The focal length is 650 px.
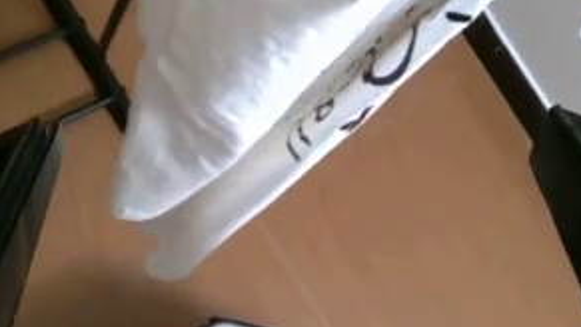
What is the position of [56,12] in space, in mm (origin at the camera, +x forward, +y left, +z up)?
(1241, 459, 295)

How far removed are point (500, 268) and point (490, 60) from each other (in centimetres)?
55.5

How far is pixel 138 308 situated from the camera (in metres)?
1.151

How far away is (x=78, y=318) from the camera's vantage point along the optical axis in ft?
3.596

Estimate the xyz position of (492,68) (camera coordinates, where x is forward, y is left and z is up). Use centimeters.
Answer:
(175.7, -52.7, 25.1)

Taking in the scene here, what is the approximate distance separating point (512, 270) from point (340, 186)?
0.465 m

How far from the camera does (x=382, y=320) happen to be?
137.7 cm

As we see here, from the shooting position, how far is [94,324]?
1104 millimetres

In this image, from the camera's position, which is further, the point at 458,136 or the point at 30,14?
the point at 458,136

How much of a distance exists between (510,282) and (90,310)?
3.144 feet

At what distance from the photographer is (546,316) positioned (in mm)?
1548

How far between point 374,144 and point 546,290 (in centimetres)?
53.5

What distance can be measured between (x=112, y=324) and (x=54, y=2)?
2.055 ft

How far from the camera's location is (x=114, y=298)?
3.736 feet

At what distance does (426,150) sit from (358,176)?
0.697 ft

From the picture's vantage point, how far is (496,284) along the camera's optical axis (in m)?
1.526

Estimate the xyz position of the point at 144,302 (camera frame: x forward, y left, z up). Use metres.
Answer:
(1.162, 0.267, -0.252)

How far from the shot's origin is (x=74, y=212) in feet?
3.798

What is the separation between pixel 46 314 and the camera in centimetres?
107.4
